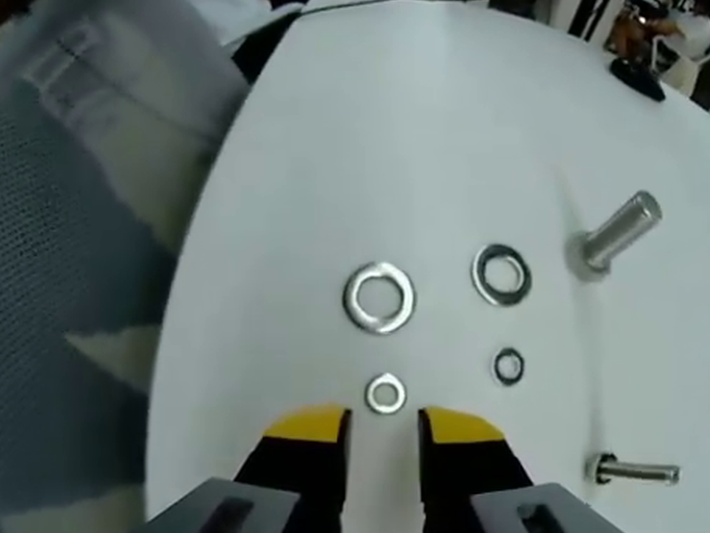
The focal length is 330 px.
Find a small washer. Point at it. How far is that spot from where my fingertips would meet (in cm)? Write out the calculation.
Where the fingertips would meet: at (383, 416), depth ≈ 12.5 cm
Small washer: at (387, 381), depth ≈ 14.3 cm
Forward = object depth - fingertip depth = 14.3 - 12.5 = 1.8 cm
Right of the fingertips ≈ 0.2 cm
Down from the fingertips ≈ -0.9 cm
Total distance = √(forward² + right² + down²) = √(1.8² + 0.2² + (-0.9)²) = 2.0 cm
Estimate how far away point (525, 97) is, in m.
0.242
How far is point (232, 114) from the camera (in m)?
0.238
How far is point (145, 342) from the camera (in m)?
0.158
